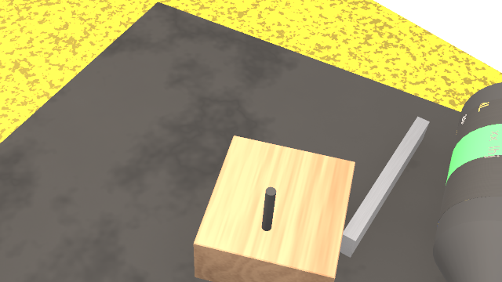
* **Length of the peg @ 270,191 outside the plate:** 30 mm
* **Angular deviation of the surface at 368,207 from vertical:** 90 degrees
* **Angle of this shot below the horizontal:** 48 degrees
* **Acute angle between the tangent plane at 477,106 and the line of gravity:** 32 degrees
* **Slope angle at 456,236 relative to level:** 65 degrees
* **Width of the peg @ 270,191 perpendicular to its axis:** 5 mm
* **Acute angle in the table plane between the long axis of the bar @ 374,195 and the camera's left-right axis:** 57 degrees
